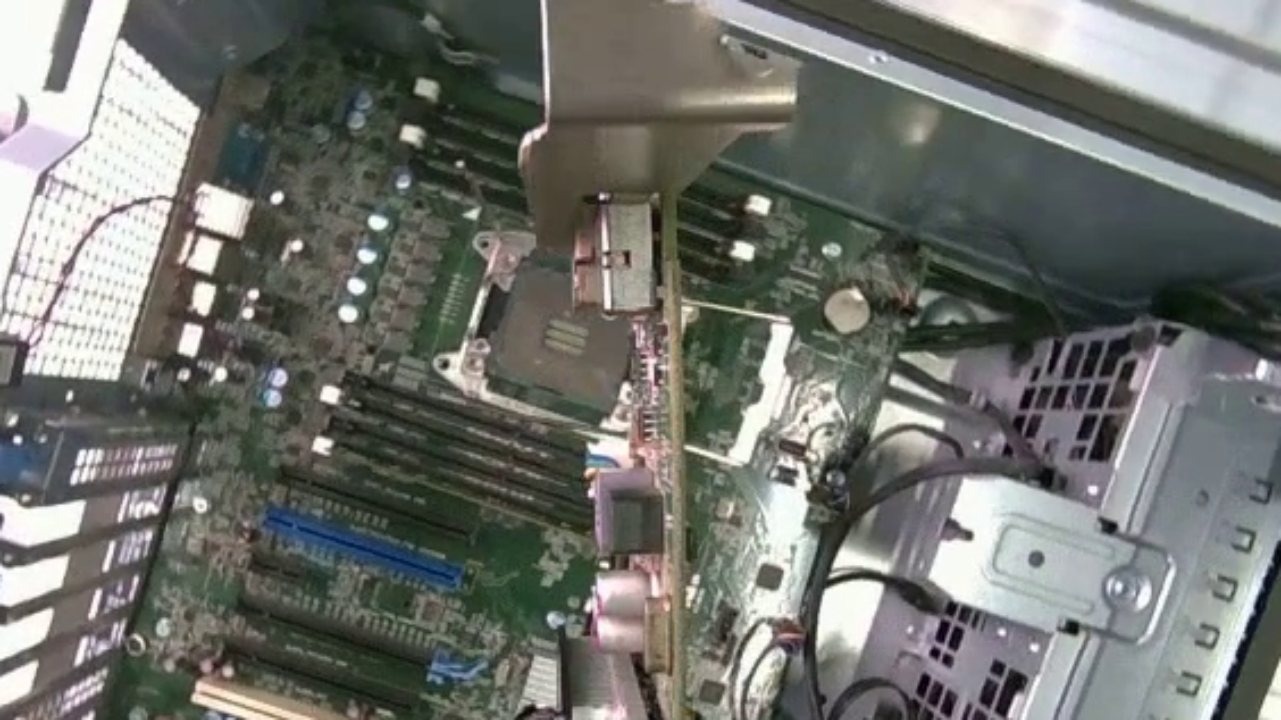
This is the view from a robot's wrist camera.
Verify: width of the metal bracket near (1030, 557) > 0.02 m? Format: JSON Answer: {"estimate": true}
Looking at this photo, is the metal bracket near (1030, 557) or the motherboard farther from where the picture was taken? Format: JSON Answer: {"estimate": "motherboard"}
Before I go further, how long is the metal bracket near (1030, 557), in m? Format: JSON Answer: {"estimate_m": 0.084}
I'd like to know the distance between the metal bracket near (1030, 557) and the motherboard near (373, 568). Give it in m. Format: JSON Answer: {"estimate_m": 0.266}
